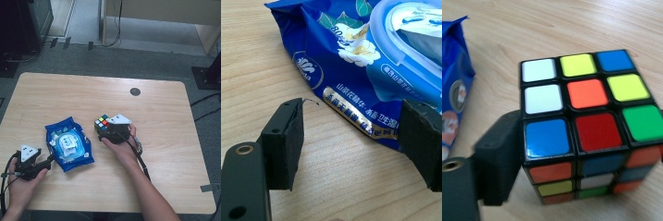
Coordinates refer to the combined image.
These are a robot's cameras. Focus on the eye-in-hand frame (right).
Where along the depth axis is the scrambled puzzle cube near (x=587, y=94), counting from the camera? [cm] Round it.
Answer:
Roughly 8 centimetres.
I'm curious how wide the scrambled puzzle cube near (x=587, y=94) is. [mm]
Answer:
I'd put it at 52 millimetres.
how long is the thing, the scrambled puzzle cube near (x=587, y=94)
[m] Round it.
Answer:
About 0.08 metres, I think.
